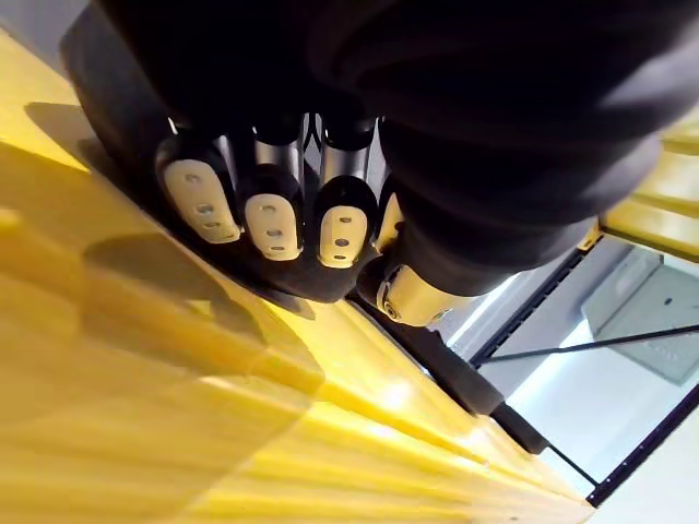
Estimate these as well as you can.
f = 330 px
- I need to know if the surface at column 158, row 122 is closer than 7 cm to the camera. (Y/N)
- N
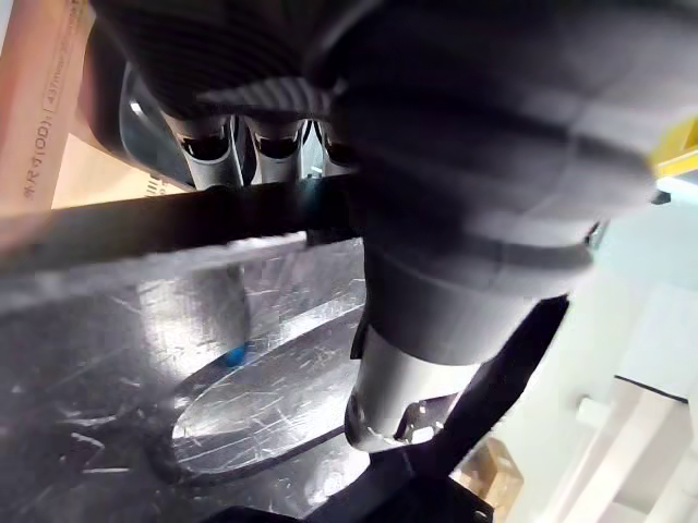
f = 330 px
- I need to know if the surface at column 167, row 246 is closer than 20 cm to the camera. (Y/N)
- Y
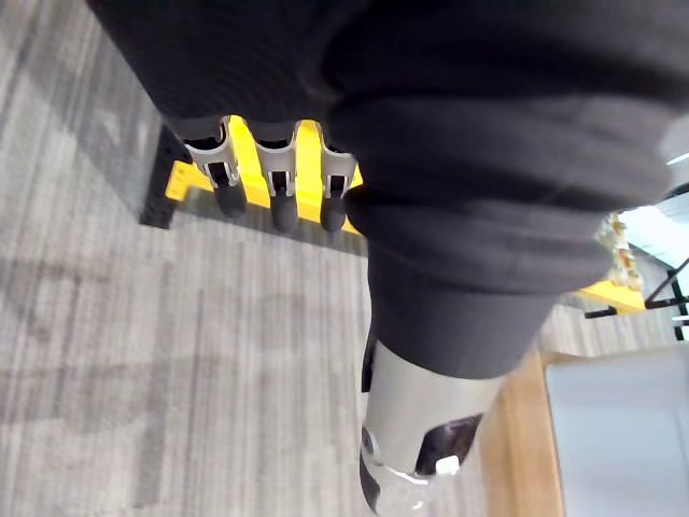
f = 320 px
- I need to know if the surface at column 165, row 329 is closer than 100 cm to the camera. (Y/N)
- Y
